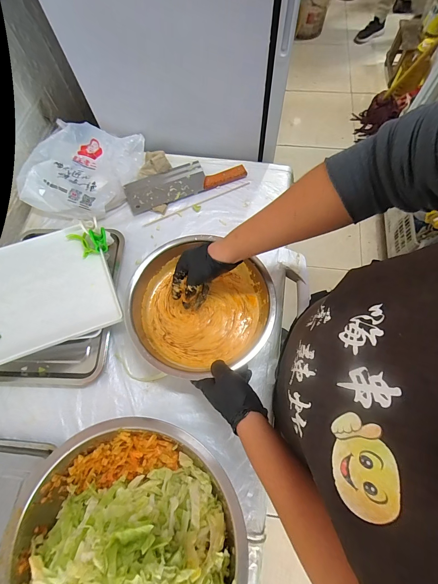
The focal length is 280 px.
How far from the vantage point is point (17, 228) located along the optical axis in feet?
2.807

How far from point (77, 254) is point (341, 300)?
561 millimetres

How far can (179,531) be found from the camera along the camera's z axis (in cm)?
40.8

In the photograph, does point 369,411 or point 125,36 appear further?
point 125,36

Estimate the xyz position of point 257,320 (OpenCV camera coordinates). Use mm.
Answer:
(77, 58, 570)

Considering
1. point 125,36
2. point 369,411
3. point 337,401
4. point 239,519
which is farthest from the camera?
point 125,36

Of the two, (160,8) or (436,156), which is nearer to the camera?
(436,156)

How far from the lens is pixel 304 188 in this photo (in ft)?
1.296

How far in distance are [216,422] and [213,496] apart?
11.2 centimetres

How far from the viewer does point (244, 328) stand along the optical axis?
56.9 cm

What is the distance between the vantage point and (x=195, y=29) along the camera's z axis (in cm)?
60.4

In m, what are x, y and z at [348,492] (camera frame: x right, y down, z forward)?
(0.097, 0.151, 0.212)

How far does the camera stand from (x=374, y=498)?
0.196 meters

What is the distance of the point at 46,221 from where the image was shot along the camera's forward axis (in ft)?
2.529

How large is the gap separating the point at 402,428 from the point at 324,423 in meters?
0.064

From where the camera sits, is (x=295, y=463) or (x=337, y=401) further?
(x=295, y=463)

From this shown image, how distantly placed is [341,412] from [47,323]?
56.3 cm

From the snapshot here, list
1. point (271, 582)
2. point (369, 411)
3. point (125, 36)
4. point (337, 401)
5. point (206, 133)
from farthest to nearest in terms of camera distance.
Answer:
point (271, 582)
point (206, 133)
point (125, 36)
point (337, 401)
point (369, 411)

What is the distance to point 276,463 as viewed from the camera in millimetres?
347

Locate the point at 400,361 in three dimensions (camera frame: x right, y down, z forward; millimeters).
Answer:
(141, 54, 219)

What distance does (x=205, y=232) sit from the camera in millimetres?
702

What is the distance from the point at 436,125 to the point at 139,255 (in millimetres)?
582

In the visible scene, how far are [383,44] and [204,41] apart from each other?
2140 millimetres
